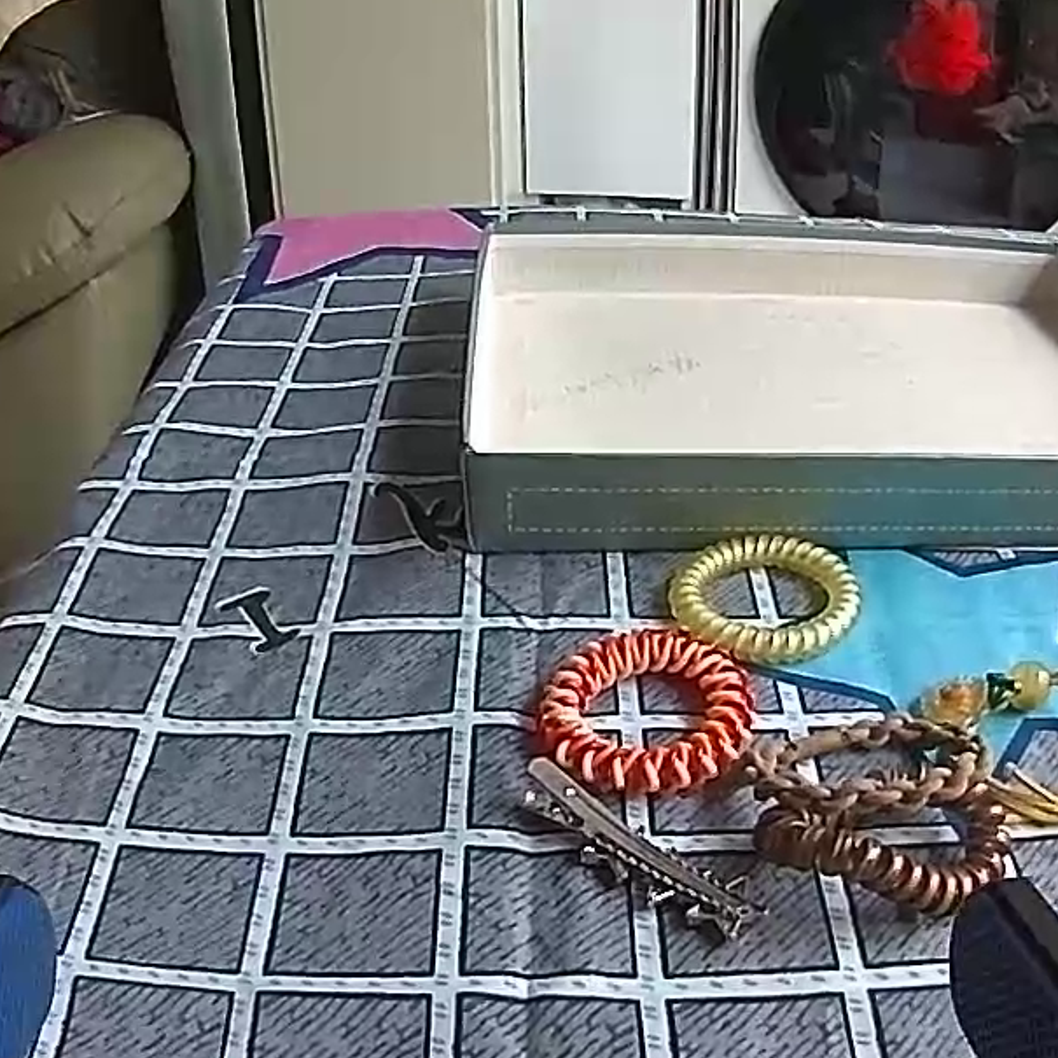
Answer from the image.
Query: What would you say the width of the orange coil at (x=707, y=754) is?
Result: The orange coil at (x=707, y=754) is roughly 5.5 cm across.
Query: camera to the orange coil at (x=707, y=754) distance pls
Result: The camera sees the orange coil at (x=707, y=754) at a depth of 25.2 cm.
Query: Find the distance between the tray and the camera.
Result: By my estimate, the tray is 42.0 cm from the camera.
